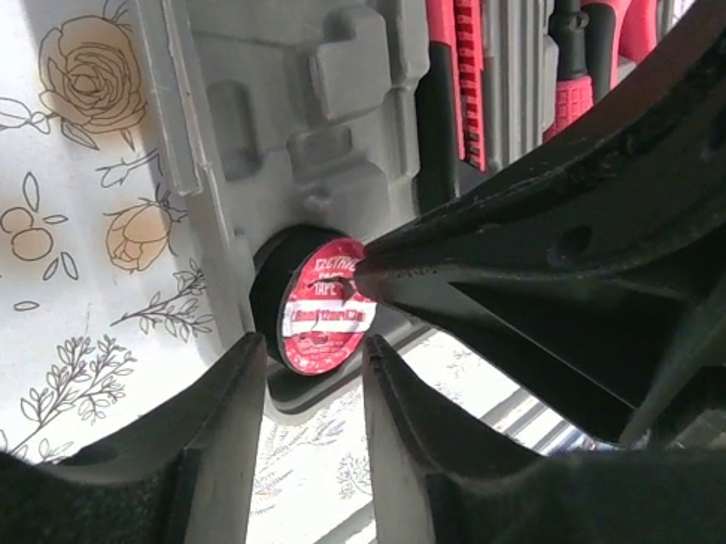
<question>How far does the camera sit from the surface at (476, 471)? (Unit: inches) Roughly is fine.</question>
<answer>roughly 3 in</answer>
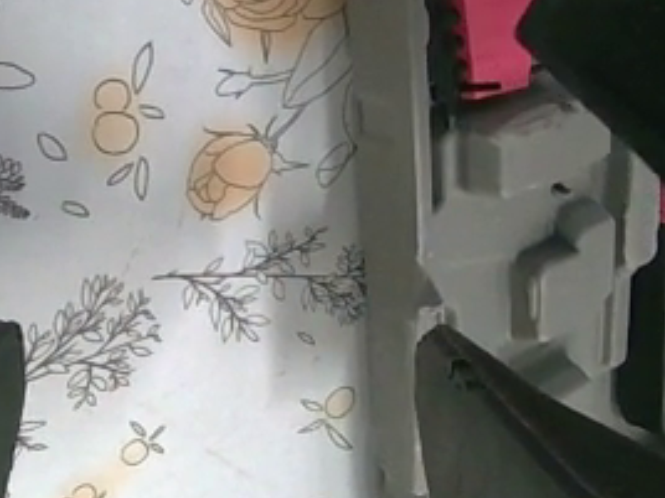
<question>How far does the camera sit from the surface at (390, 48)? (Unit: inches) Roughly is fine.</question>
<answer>roughly 7 in</answer>
